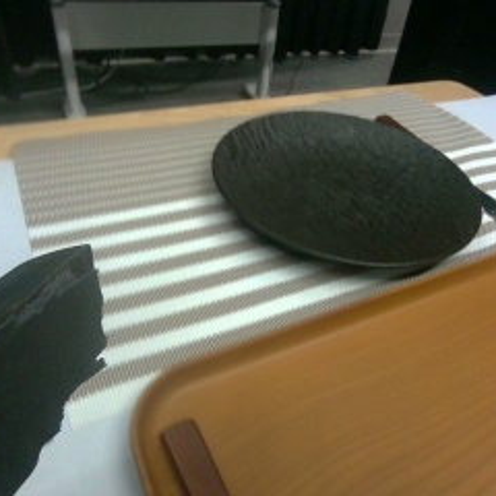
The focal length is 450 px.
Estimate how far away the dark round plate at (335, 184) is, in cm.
33.5
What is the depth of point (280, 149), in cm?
38.2
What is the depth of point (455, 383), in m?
0.24
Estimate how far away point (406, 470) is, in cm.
20.2
